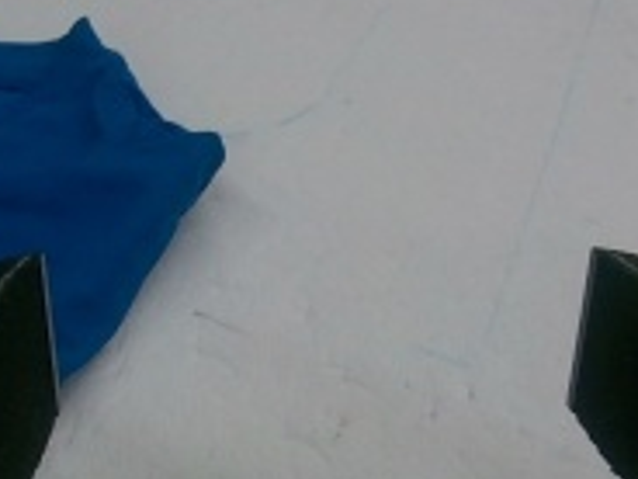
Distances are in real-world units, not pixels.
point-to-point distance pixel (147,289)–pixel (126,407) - 3.6 cm
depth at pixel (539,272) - 19.9 cm
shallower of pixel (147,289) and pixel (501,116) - pixel (147,289)
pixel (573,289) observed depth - 19.5 cm
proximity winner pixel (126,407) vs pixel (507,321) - pixel (126,407)
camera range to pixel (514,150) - 23.5 cm
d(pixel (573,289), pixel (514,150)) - 5.6 cm
